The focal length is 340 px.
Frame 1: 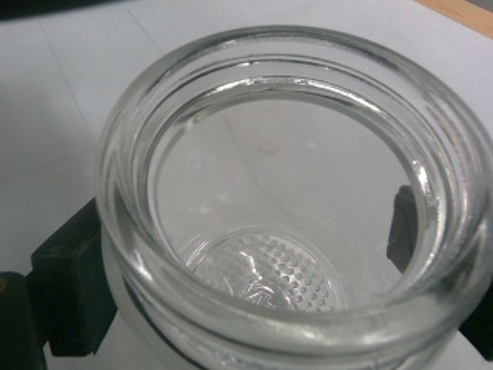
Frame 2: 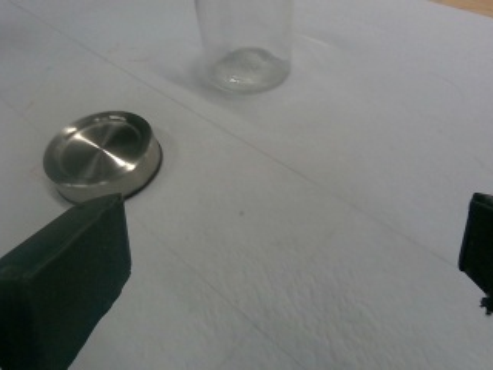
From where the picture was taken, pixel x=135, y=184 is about 22 centimetres away.
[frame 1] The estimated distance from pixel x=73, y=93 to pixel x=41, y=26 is 13 centimetres.
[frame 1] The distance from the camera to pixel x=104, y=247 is 7 centimetres.
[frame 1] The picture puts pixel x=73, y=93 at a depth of 29 centimetres.
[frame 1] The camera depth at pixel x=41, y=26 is 36 centimetres.
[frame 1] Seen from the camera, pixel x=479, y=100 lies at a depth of 28 centimetres.
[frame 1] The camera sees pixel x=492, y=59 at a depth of 32 centimetres.
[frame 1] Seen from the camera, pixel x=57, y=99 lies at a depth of 29 centimetres.
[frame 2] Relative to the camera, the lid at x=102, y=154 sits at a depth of 22 centimetres.
